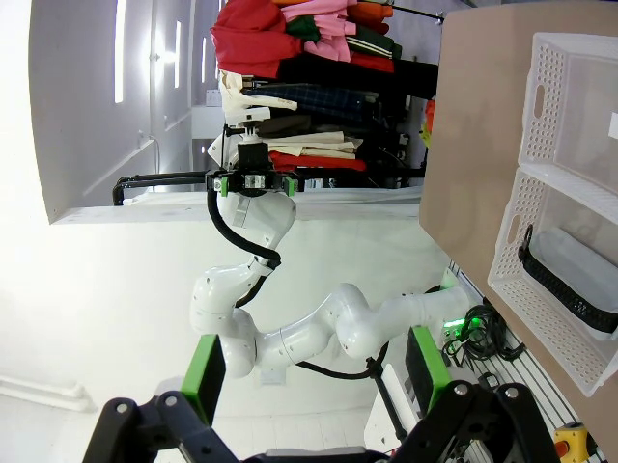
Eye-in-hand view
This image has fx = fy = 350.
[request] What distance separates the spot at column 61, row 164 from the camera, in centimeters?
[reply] approx. 182 centimeters
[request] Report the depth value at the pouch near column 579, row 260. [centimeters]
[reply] approx. 42 centimeters
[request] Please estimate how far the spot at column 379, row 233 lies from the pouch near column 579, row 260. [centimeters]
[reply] approx. 158 centimeters
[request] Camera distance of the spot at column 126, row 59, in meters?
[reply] approx. 2.75 meters
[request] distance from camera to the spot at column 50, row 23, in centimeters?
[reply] approx. 135 centimeters
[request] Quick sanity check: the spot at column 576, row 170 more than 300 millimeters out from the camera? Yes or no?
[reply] yes
